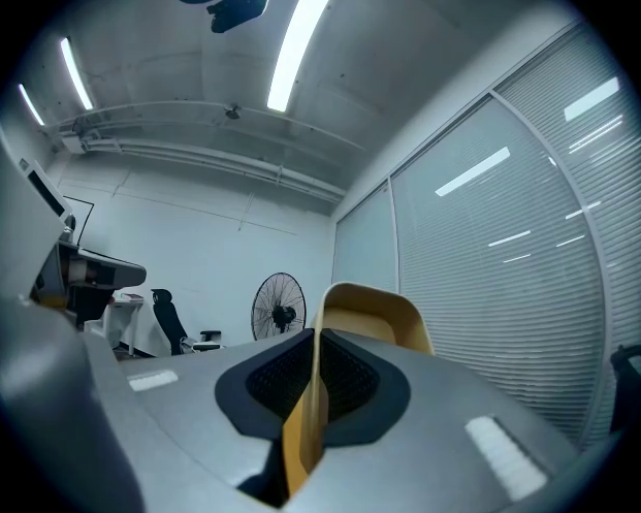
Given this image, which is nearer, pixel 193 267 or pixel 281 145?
pixel 193 267

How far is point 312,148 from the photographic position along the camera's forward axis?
1.964m

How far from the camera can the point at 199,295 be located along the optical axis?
1.544 m

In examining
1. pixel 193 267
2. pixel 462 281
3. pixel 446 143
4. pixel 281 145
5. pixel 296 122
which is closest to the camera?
pixel 462 281

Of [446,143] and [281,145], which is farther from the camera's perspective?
[281,145]

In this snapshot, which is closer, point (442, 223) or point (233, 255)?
point (442, 223)

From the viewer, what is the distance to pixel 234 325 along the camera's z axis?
1603mm

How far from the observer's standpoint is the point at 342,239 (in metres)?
1.879

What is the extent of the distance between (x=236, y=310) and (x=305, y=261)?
104.3cm

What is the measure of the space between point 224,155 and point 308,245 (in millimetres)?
1573

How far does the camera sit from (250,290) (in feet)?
5.800

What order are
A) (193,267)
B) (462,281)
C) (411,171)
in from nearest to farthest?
(462,281) → (411,171) → (193,267)

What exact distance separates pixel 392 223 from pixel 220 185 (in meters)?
2.286

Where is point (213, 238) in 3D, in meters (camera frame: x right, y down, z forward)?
(-1.352, -0.221, 1.749)

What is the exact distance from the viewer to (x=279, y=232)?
207.7 cm

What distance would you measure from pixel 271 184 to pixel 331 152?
1020 mm

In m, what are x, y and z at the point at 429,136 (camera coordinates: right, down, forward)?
(0.777, -0.858, 0.813)

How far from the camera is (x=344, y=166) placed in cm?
210.8

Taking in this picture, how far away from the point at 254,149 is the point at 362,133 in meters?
1.586

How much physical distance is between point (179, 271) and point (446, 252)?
8.240ft

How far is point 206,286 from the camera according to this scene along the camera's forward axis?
1600 millimetres

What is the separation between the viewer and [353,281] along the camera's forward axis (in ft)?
4.877

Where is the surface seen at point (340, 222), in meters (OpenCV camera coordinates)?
(0.259, -0.452, 2.032)
